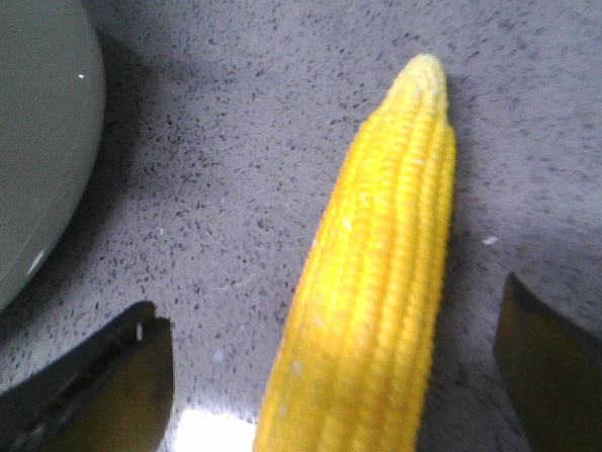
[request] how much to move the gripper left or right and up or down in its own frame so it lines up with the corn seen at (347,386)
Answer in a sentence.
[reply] It's 5 millimeters to the right and 36 millimeters down in the gripper's frame.
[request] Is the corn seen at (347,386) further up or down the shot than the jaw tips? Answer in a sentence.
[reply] In the shot, the corn seen at (347,386) appears further down.
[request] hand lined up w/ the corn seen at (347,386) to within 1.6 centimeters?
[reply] no
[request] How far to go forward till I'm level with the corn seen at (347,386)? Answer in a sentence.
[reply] In the gripper's forward direction, the gap from the tips to the corn seen at (347,386) measures 24 millimeters.
